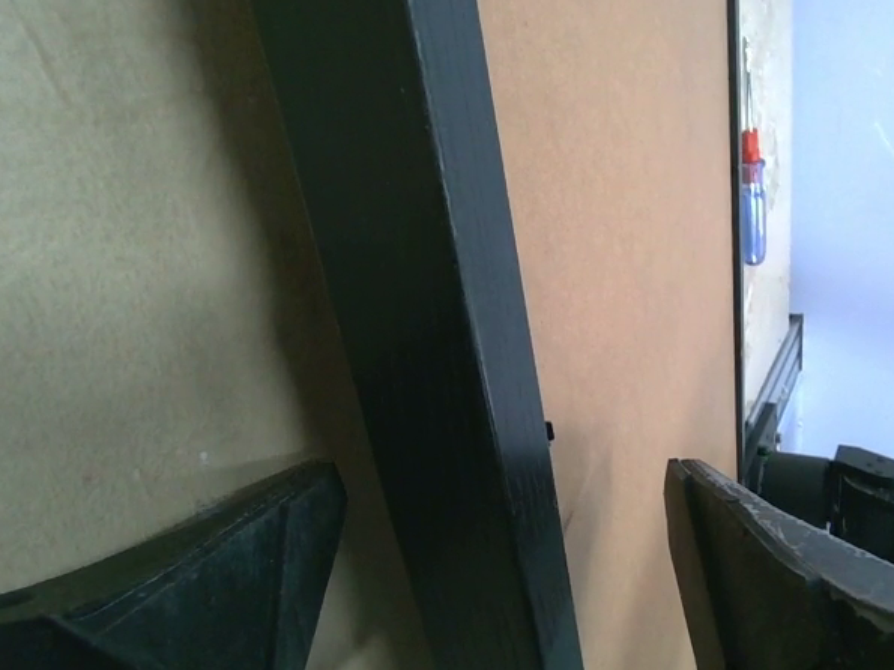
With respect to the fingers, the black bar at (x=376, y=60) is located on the left.
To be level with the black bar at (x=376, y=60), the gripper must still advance 1.8 cm.
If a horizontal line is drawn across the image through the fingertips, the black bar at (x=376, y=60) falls above it.
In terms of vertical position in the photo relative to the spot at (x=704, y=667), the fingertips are further up.
